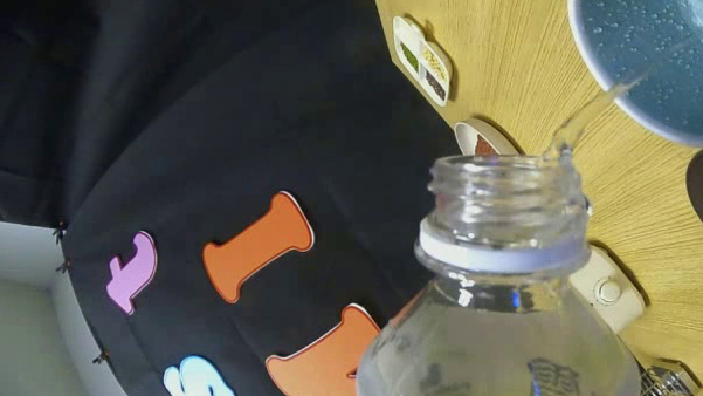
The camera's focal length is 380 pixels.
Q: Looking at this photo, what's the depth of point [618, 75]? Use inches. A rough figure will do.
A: 5
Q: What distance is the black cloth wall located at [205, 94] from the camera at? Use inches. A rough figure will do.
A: 42
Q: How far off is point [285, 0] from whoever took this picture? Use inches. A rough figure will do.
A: 37
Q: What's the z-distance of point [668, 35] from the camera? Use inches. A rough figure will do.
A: 5
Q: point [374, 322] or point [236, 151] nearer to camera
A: point [374, 322]
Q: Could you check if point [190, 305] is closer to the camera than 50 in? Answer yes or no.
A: Yes.
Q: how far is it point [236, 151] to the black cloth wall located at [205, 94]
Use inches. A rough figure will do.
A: 11
